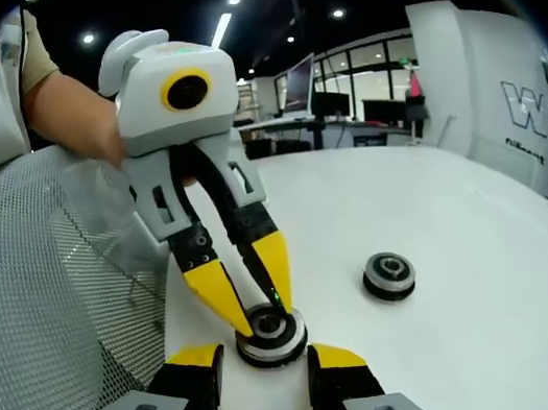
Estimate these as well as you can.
Q: How far does the camera sit from the surface at x=240, y=193 (centimeters)?
A: 12.9 cm
Q: Is the surface at x=341, y=58 farther from the camera than the surface at x=305, y=245, or is it the other way around?
A: The surface at x=341, y=58
Q: What's the as-the-crow-flies distance from the surface at x=229, y=68 to the surface at x=341, y=58 (centimeters)?
A: 442.8 cm
Q: Can you estimate how far the surface at x=240, y=193 is from the surface at x=292, y=95 (centimeters)?
A: 85.2 cm
Q: The surface at x=198, y=68 and the surface at x=196, y=127: which of them is farther from the lens?
A: The surface at x=196, y=127
Q: What depth would a depth sensor at the camera report for the surface at x=292, y=95 (centimeters)?
A: 84.3 cm
Q: Estimate how far from the lens the surface at x=229, y=68 is. Answer in centimeters.
A: 8.8 cm
